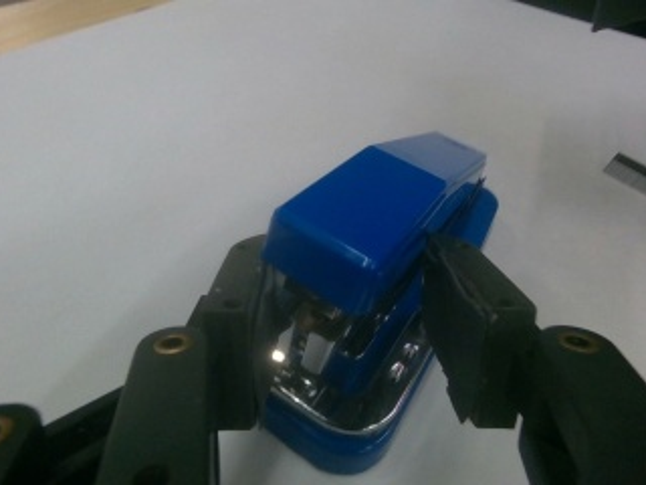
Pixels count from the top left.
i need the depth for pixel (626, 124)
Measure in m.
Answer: 0.284 metres.
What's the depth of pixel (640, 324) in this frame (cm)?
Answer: 16.9 centimetres.
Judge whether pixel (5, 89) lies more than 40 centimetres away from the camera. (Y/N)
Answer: N.
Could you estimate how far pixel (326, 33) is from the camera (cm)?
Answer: 30.3 centimetres.
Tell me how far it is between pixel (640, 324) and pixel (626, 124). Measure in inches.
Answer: 6.8 inches.
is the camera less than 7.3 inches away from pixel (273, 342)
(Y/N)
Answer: Y.
